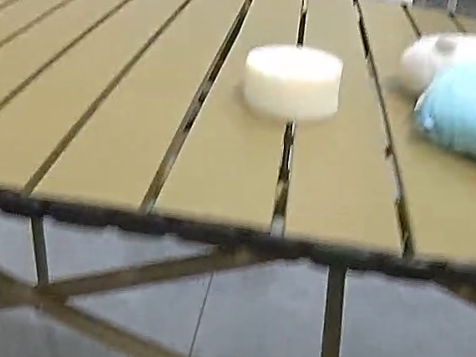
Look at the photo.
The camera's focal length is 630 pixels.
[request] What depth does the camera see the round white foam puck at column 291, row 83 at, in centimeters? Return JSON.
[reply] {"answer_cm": 36.0}
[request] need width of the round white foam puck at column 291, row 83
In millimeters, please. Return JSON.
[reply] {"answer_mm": 58}
